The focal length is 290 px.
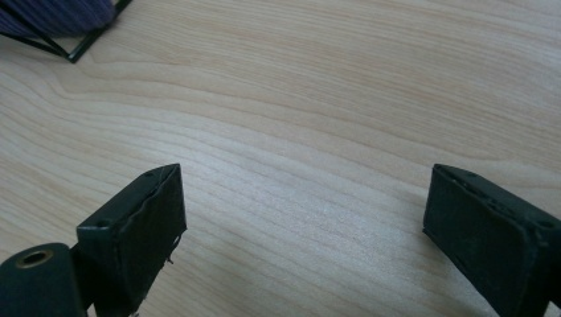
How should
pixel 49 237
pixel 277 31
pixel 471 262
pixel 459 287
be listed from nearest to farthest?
pixel 471 262
pixel 459 287
pixel 49 237
pixel 277 31

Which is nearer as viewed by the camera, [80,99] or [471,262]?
[471,262]

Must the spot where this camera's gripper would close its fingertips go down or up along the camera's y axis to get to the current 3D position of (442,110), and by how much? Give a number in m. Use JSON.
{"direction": "up", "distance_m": 0.027}

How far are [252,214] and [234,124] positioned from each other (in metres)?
0.046

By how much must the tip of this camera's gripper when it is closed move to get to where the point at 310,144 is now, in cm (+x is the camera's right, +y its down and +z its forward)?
(0.5, -1.3, 1.6)

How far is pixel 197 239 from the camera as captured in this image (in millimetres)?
119

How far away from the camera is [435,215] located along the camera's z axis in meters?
0.085

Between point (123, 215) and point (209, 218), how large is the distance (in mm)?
62

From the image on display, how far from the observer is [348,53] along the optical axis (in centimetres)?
14.7

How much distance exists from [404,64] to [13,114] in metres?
0.224

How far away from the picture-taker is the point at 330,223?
0.368 ft

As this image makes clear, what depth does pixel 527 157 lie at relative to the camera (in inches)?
4.30

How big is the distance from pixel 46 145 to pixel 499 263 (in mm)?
202

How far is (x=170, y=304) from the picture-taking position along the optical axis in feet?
0.363

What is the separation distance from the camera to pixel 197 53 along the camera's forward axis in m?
0.166

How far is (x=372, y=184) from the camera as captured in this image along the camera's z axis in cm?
11.6

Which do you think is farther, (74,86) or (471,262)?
(74,86)

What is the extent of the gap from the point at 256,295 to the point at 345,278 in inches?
1.33

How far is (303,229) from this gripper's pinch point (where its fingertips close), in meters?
0.021

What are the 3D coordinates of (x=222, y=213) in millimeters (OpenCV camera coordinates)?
(-24, 23, 122)

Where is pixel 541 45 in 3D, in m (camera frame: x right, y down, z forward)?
(0.117, -0.051, 0.128)

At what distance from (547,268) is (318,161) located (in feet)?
0.261

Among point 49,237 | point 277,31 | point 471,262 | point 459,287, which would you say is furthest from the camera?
point 277,31

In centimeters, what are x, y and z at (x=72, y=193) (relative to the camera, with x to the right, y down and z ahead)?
(-10.2, 1.7, 14.0)

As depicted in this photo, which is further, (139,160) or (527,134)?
(139,160)

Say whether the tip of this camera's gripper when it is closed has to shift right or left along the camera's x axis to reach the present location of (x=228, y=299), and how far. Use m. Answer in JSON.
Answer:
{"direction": "left", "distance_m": 0.028}

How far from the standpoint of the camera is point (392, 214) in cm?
10.9
